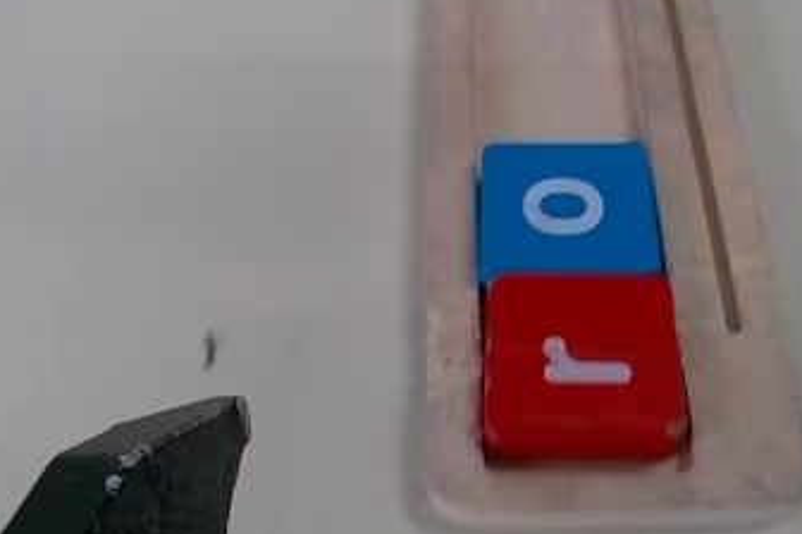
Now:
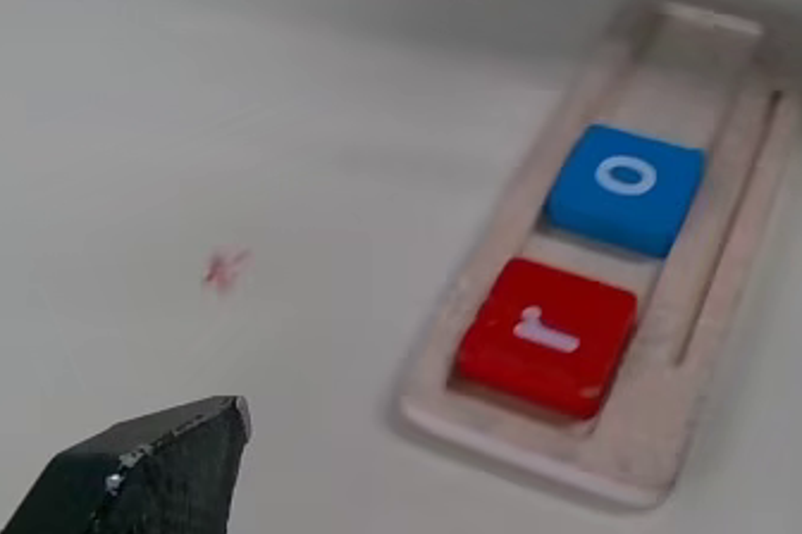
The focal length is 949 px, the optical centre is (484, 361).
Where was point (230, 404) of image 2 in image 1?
on the gripper
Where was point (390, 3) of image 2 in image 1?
out of view
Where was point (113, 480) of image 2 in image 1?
on the gripper
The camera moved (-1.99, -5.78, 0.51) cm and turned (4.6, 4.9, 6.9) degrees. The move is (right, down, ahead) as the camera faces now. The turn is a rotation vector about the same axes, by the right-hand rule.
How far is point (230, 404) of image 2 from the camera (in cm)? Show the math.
Match in image 1: it moves with the camera, so can't triangulate
Depth by eye ≈ 9.8 cm
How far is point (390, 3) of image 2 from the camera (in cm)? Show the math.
Match in image 1: out of view, so can't triangulate
Depth by eye ≈ 27.1 cm
